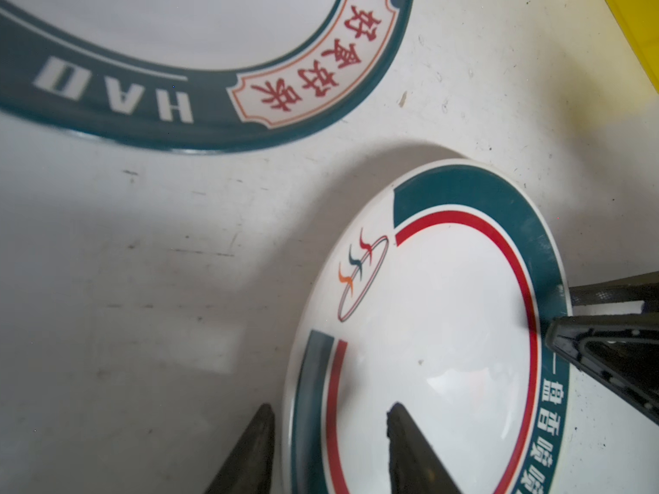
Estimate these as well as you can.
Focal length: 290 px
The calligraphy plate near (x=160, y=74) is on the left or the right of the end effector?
Left.
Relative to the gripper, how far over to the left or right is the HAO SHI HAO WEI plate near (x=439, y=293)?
Right: 5.0 cm.
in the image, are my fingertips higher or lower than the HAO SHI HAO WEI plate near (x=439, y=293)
Lower.
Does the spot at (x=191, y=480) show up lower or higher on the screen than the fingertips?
Lower.
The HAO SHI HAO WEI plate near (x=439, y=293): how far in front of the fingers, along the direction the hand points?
4.7 cm.
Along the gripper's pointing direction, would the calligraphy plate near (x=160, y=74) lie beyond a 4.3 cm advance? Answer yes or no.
No.
